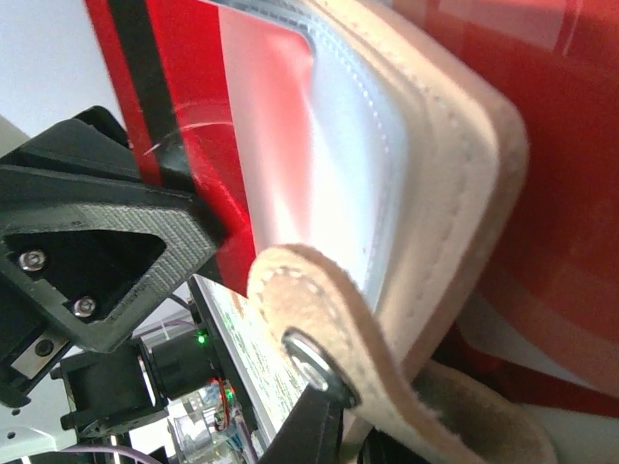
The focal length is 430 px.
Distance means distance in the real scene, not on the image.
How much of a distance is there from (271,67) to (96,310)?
0.097 m

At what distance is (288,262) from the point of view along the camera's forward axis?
8.1 cm

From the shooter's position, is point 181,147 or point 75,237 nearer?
point 181,147

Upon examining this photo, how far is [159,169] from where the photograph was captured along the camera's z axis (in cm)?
11.4

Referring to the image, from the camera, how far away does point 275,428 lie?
11.61 inches

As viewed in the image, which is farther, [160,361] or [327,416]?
[160,361]

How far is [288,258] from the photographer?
0.265ft

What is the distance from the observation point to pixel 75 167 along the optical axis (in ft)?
0.419

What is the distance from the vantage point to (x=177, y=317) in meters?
0.479

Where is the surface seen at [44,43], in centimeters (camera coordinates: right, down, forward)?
(-30.2, -21.6, 52.0)

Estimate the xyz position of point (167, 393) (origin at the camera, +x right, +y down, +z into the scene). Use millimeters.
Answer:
(-140, 161, 437)

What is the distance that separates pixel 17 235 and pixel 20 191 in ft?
0.053

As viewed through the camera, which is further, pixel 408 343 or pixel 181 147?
pixel 181 147

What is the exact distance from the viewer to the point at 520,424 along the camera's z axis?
68mm

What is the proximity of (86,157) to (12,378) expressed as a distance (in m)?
0.080

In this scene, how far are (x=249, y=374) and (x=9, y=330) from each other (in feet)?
0.698

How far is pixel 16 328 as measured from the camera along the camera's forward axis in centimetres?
14.8
